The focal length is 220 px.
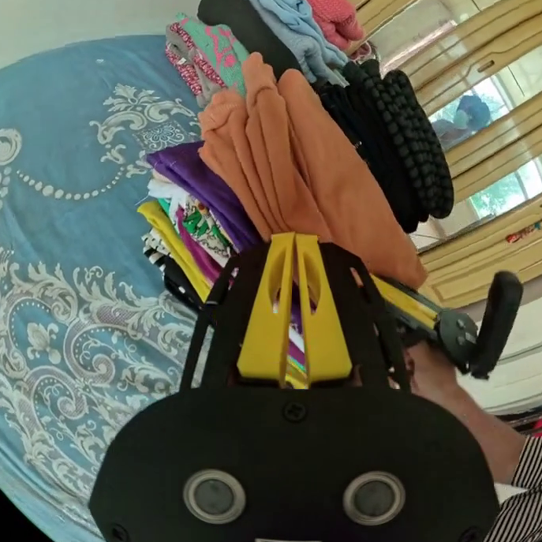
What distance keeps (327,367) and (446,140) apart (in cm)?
130.1

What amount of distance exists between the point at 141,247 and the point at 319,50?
774mm

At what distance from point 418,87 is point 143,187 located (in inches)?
47.81

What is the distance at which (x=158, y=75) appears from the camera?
0.537m

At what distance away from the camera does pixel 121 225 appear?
39.3 centimetres

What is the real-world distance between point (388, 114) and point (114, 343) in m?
0.781

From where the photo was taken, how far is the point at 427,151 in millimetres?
436

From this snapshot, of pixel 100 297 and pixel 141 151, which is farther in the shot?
pixel 141 151

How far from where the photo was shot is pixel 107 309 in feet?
1.109

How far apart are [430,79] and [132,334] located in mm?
1430

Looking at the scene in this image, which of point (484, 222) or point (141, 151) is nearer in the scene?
point (141, 151)

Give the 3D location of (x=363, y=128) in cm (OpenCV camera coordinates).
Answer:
(24.9, -38.7, 49.1)

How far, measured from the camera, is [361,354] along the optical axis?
0.067 m

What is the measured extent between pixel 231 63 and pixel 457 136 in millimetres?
1092

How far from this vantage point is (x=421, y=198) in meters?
0.509

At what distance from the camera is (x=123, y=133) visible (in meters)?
0.433

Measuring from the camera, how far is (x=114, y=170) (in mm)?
406

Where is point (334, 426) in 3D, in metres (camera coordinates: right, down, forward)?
(0.015, 0.040, 0.047)

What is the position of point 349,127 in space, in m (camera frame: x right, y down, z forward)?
(0.213, -0.398, 0.507)

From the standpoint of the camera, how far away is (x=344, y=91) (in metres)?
0.465

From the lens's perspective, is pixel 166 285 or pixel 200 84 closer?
pixel 166 285

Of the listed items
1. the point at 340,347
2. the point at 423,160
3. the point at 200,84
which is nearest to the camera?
the point at 340,347

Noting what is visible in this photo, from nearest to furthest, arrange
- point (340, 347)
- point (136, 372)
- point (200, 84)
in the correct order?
1. point (340, 347)
2. point (136, 372)
3. point (200, 84)
